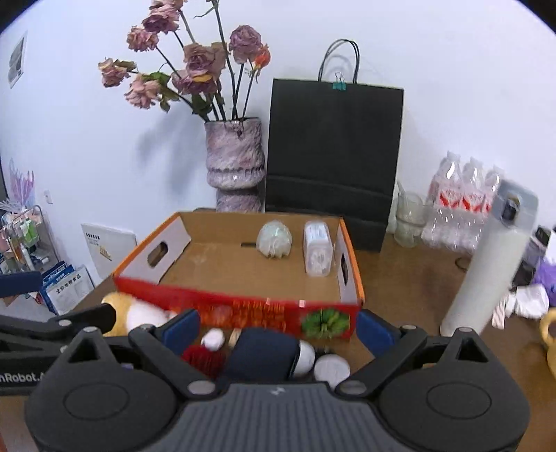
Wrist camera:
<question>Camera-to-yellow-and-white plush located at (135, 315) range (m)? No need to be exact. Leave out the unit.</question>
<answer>0.27</answer>
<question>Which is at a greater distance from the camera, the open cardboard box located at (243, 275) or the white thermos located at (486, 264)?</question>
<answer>open cardboard box</answer>
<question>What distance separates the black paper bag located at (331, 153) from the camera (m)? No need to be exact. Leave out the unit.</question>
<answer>0.44</answer>
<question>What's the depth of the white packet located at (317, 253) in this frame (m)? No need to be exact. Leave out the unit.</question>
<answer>0.40</answer>
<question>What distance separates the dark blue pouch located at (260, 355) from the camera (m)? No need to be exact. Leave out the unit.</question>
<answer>0.24</answer>
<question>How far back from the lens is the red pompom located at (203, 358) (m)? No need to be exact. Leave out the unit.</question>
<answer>0.26</answer>
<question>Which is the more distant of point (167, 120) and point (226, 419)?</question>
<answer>point (167, 120)</answer>
